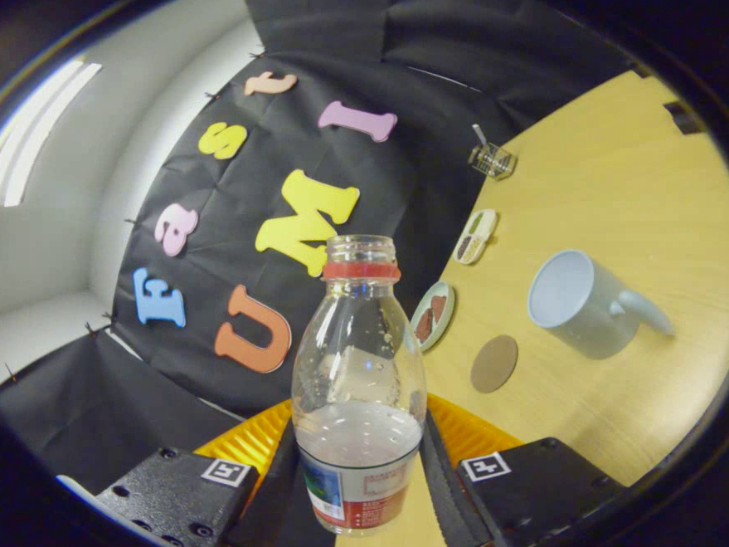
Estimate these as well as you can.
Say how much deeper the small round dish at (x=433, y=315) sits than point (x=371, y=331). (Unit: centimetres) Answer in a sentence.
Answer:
It's 51 cm deeper.
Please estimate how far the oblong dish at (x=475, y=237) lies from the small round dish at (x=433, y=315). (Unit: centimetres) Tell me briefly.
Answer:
25 cm or so.
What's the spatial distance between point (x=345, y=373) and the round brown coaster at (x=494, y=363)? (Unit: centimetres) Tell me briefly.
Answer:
Looks like 31 cm.
